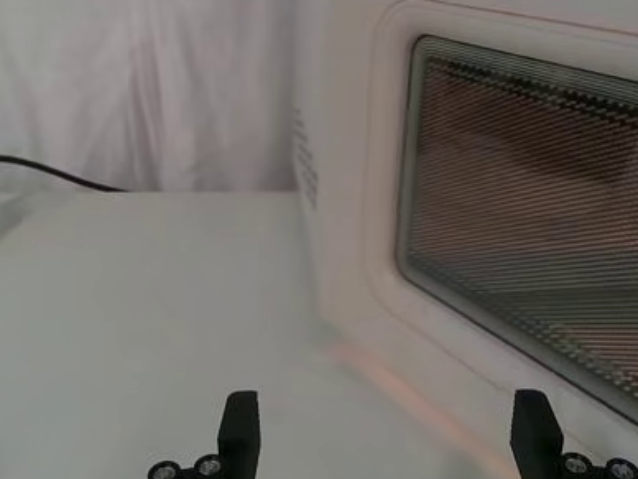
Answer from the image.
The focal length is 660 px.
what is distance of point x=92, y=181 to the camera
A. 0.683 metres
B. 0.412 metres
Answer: A
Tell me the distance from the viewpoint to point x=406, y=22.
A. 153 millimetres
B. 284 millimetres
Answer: B
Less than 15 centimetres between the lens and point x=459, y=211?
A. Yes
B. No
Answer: B
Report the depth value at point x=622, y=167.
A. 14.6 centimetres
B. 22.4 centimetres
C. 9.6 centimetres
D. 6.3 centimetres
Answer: B
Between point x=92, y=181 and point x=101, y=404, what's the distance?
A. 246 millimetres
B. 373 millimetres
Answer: B
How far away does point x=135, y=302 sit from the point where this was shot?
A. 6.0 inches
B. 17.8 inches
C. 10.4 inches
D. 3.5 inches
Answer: B
